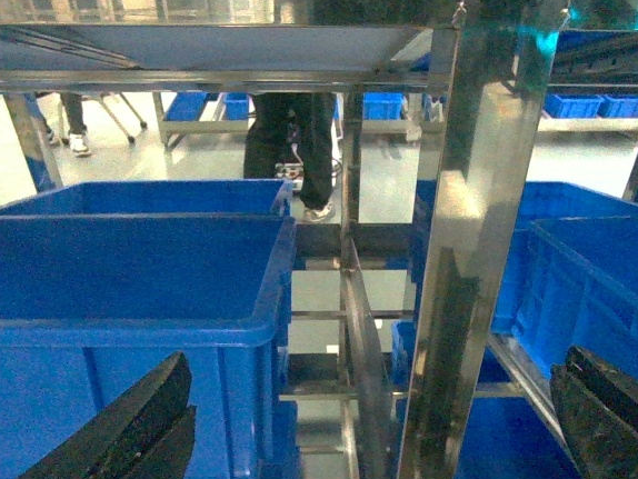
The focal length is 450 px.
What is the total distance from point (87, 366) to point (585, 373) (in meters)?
0.344

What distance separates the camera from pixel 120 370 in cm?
34.8

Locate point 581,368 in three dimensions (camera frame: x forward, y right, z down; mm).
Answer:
(89, 54, 26)

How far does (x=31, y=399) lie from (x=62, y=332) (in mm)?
83

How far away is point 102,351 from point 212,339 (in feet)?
0.291

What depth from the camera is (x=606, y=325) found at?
1.345 ft

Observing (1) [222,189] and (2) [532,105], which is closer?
(2) [532,105]

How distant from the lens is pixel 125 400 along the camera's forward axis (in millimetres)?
81

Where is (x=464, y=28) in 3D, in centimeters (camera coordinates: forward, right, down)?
(16.0, 5.1, -7.5)

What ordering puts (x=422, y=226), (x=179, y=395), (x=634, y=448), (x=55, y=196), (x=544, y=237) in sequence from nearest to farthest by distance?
(x=634, y=448) → (x=179, y=395) → (x=422, y=226) → (x=544, y=237) → (x=55, y=196)

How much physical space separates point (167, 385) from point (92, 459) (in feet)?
0.072

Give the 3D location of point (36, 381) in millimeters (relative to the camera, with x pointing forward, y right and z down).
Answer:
(351, -217, 110)

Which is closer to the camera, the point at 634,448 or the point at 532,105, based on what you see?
the point at 634,448

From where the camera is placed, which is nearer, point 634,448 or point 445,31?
point 634,448

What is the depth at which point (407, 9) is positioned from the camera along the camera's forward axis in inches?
6.26

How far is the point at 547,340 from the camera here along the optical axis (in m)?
0.526

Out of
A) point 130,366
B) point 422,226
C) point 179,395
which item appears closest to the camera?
point 179,395

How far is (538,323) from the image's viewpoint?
547mm

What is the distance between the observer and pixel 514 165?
0.186 m

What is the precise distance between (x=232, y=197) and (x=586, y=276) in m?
0.701

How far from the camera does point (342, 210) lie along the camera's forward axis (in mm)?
989

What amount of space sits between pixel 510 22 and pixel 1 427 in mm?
450

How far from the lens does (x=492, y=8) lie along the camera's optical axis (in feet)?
0.512
